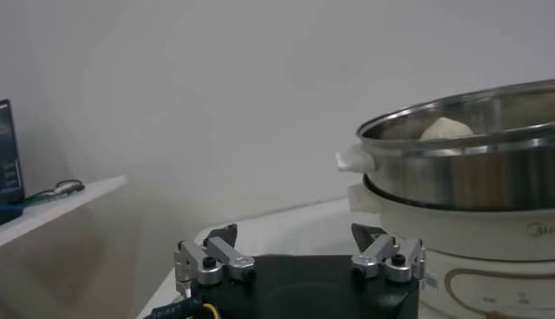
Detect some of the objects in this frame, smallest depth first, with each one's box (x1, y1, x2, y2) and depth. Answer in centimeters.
- white electric steamer pot: [336, 81, 555, 318]; 25.7 cm
- black cable: [21, 179, 85, 205]; 62.4 cm
- black monitor: [0, 100, 24, 205]; 67.2 cm

